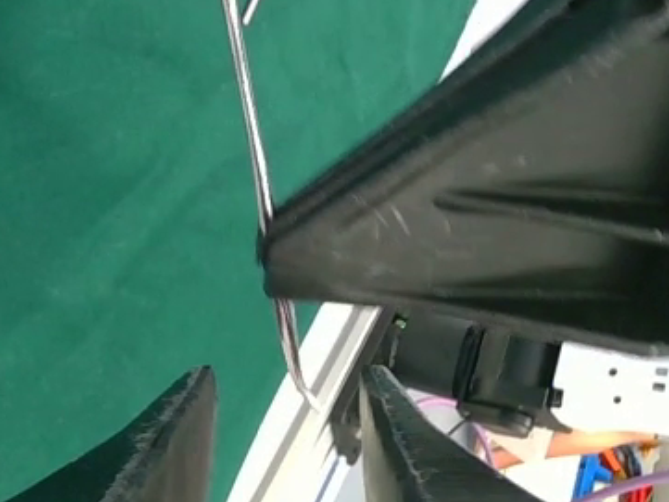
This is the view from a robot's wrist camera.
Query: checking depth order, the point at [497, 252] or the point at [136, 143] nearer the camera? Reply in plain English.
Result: I'd say the point at [497, 252].
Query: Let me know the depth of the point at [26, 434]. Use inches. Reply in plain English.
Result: Around 9.3 inches.
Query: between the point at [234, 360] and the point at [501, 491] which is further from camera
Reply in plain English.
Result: The point at [234, 360] is more distant.
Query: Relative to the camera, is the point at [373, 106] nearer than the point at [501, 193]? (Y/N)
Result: N
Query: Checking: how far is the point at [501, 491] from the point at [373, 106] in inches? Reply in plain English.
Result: 15.6 inches or so.
